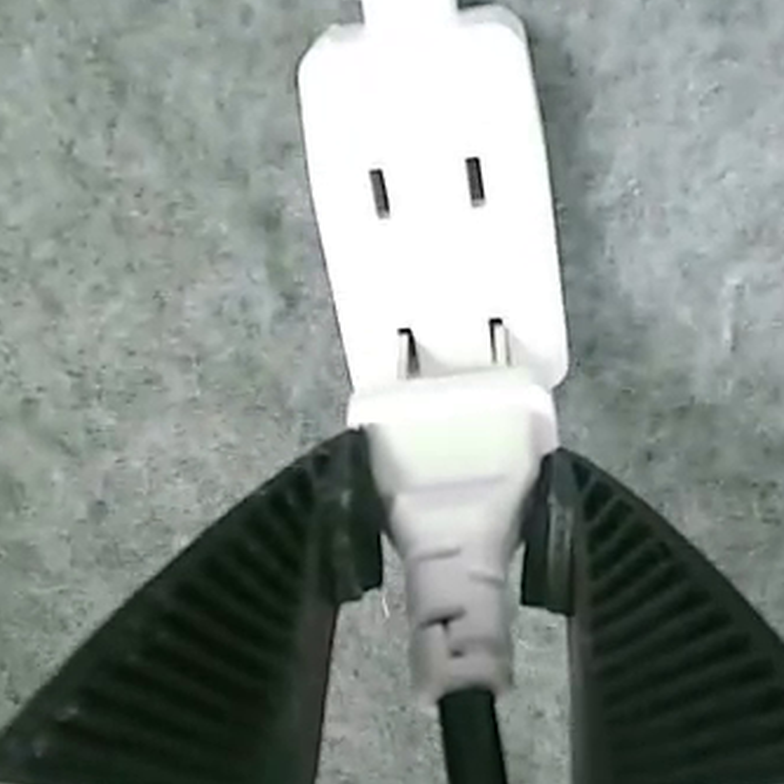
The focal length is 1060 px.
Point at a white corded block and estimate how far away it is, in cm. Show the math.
Position in the image: (421, 97)
Endpoints: (314, 194), (544, 164)
Span in pixels = √((544 - 314)² + (194 - 164)²) = 232 px
Physical span ≈ 2.9 cm
Depth = focal length × physical span / span in pixels = 1060 × 2.9 / 232 = 13.2 cm
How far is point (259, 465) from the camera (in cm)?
17.3
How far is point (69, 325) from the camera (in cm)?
16.2
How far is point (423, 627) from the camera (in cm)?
11.9
